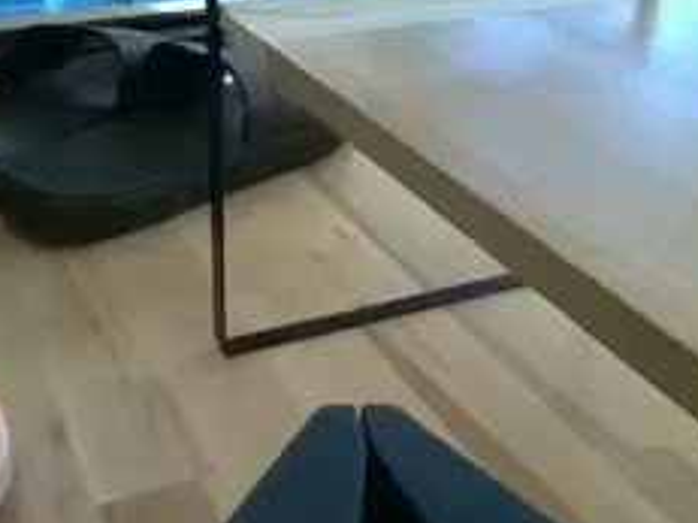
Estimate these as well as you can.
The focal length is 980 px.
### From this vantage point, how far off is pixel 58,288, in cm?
45.5cm

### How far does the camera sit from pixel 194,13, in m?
0.840m

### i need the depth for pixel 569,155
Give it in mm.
232mm

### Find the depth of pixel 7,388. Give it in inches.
15.1in

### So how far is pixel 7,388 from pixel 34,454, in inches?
1.8in

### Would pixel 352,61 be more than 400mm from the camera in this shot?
Nope

